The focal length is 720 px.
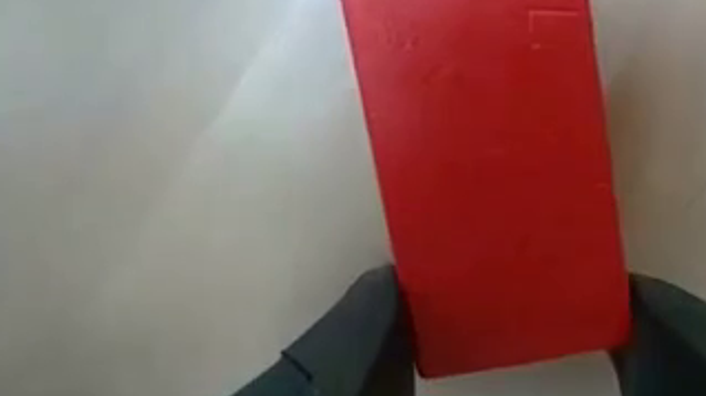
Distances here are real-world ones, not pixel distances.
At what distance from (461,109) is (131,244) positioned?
57 mm

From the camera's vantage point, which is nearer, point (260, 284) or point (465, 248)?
point (465, 248)

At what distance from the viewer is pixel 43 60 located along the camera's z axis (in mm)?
108

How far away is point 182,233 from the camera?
0.364 ft

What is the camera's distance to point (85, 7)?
4.14 inches

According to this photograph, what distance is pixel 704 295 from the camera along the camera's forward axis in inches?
3.98

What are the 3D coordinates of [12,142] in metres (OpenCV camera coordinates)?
(-0.050, -0.008, 0.112)

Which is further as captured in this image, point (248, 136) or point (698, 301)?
point (248, 136)

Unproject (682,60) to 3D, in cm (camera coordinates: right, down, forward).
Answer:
(4.6, -1.9, 9.4)

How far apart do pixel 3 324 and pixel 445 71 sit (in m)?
0.081

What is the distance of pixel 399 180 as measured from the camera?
0.287 feet

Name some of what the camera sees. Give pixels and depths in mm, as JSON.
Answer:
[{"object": "red block", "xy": [483, 127], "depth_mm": 85}]

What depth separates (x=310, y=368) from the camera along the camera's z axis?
72 millimetres

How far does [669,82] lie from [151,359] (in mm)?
88

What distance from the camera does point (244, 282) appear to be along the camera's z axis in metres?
0.111

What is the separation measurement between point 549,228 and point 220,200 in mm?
49

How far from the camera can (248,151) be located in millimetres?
107

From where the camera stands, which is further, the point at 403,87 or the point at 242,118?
the point at 242,118
